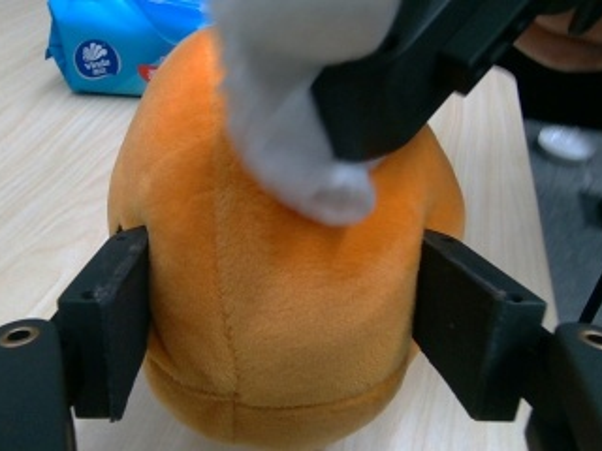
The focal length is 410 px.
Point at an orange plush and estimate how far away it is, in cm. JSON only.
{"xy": [283, 348], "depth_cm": 7.4}
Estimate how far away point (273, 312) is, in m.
0.073
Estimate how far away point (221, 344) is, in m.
0.075
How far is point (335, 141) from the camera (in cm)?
6.5
